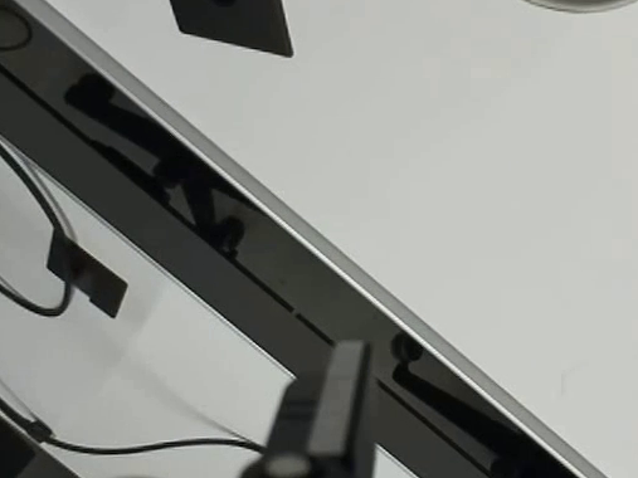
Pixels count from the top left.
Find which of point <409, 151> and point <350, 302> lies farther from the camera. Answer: point <350, 302>
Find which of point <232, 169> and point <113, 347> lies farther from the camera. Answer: point <113, 347>
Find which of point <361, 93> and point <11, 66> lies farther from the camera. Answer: point <11, 66>
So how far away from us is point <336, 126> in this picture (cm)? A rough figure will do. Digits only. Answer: 51
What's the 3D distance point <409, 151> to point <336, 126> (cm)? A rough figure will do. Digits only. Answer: 5
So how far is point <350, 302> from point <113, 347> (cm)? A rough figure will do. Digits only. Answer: 35
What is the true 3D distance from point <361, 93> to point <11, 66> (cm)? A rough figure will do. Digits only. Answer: 28
